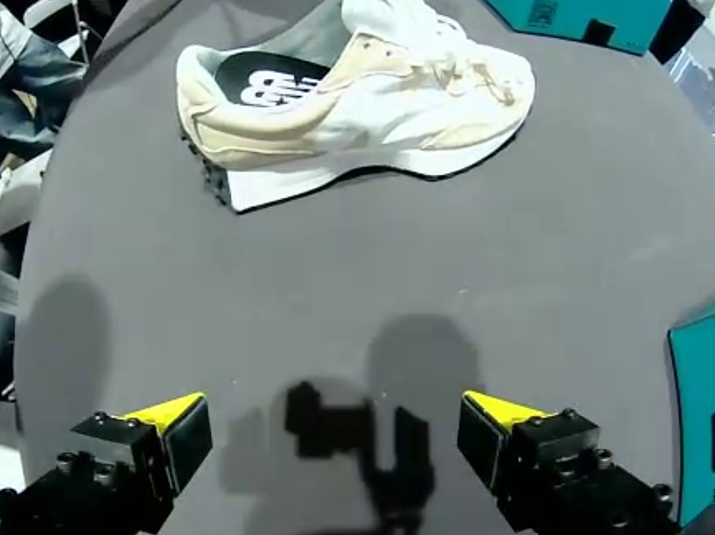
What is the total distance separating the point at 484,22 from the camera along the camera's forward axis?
36.0 cm

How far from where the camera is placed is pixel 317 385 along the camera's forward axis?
0.214 m

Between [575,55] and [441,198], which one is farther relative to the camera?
[575,55]

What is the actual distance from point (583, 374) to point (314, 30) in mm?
315

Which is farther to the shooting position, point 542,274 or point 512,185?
point 512,185

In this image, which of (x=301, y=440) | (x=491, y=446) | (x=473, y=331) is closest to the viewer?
(x=491, y=446)

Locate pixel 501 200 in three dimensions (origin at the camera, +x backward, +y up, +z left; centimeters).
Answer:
(-26.1, 5.4, -11.5)

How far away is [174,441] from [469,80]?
0.883ft

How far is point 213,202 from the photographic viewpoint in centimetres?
26.3

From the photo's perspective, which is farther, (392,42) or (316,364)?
(316,364)

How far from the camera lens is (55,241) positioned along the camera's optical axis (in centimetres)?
25.5

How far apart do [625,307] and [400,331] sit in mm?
196

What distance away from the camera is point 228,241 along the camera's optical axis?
251 millimetres

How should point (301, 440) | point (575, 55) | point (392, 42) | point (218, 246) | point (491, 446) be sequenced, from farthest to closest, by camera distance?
point (575, 55) > point (218, 246) > point (301, 440) > point (392, 42) > point (491, 446)

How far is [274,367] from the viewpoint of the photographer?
0.717 feet

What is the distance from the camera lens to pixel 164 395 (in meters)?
0.210

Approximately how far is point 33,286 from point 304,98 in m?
0.319

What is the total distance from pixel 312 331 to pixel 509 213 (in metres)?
0.174

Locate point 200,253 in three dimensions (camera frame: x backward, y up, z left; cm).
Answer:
(-24.7, 1.1, 11.9)

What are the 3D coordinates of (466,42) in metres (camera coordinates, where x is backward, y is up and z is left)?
(-0.208, 0.163, -0.082)

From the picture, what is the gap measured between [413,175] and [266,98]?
127 millimetres

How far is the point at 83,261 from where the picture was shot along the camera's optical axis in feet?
0.810

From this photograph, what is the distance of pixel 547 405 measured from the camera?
0.673ft
